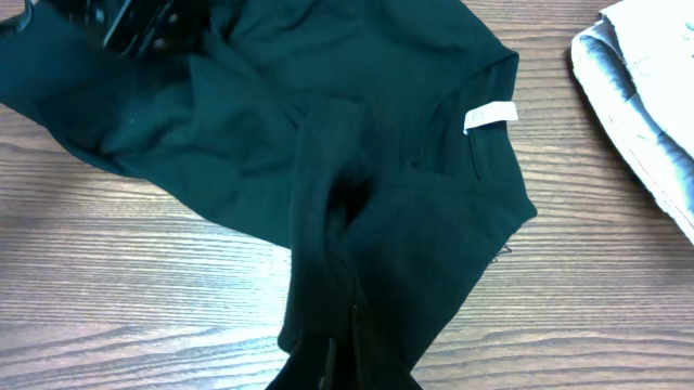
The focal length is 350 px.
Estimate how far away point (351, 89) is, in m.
0.316
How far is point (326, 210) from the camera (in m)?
0.294
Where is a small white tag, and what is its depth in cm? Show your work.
Position in the image: (497, 112)
Endpoints: (465, 121), (515, 108)
Size in pixels = √((515 − 465)² + (121 − 108)²) = 52 px
True size ≈ 4.7 cm
Depth = focal length × true size ÷ size in pixels = 350 × 4.7 ÷ 52 = 31.6 cm
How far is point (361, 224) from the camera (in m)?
0.296
